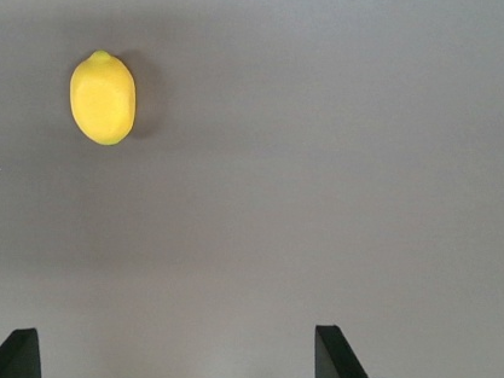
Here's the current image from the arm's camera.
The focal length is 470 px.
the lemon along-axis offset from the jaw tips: 291 mm
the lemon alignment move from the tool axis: left 86 mm, up 105 mm
